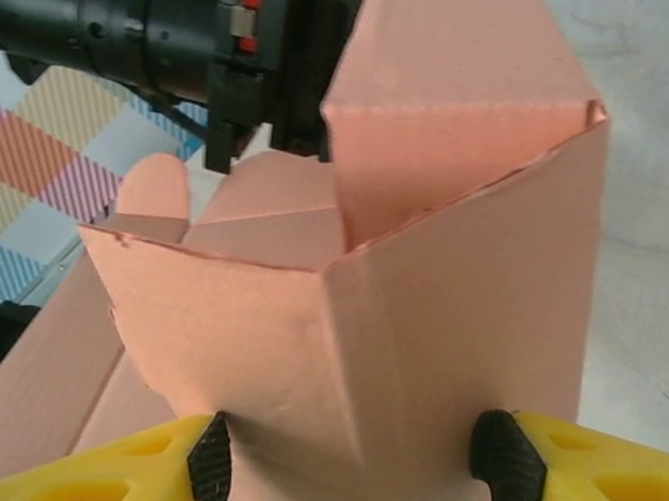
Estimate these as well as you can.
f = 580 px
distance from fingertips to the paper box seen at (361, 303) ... 3.7 cm
